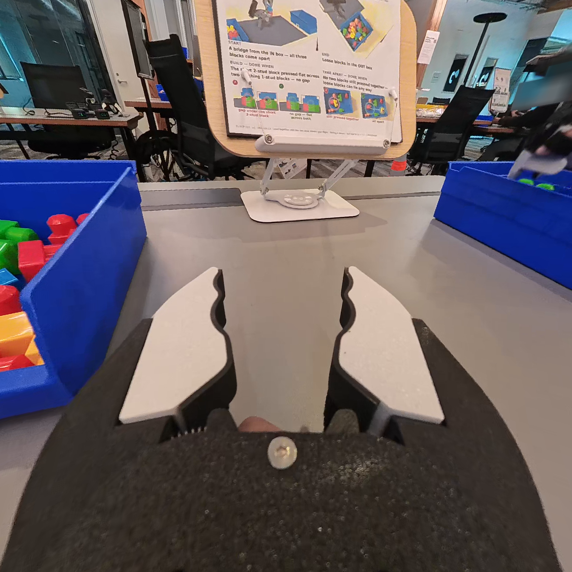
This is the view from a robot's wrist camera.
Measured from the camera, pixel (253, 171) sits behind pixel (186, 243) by 3.0 m.
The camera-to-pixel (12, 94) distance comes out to 3.3 m.
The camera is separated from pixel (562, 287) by 0.3 m.
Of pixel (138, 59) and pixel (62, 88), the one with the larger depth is pixel (62, 88).
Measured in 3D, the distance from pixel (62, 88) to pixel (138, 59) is 1.5 m.
